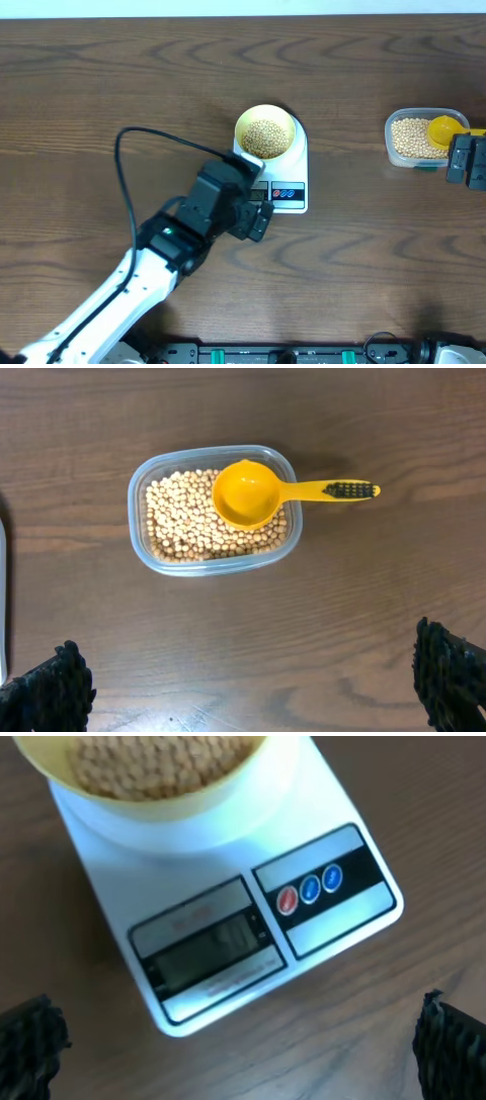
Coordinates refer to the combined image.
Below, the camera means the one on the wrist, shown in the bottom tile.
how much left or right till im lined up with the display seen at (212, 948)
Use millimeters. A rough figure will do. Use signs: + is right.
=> -16
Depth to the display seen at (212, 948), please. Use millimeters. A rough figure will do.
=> 197
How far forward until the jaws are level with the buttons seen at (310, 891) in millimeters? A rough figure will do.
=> 116
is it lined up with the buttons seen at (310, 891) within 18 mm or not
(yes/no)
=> no
